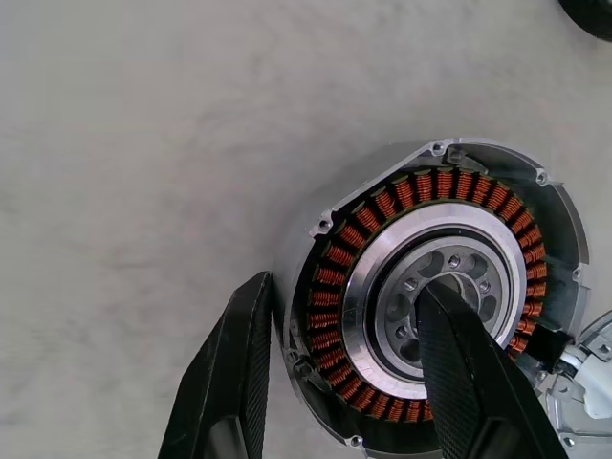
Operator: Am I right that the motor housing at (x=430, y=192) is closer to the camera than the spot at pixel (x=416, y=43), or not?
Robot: yes
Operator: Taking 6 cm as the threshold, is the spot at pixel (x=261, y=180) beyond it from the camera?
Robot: yes
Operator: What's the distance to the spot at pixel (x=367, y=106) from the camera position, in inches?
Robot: approximately 5.3 in
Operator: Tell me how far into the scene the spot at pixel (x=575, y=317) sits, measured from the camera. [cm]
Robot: approximately 12.3 cm
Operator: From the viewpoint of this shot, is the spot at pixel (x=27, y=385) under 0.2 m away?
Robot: yes
